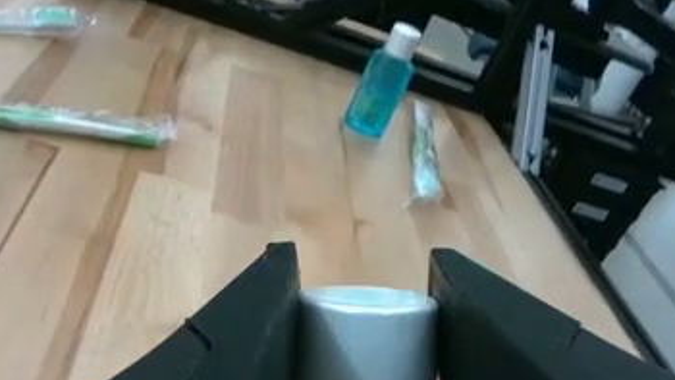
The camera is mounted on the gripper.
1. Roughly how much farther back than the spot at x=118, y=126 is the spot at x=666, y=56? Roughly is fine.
I'd say 389 millimeters.
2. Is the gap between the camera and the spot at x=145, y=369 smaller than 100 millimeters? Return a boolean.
True
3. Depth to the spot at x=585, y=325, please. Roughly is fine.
Looks like 399 millimeters.
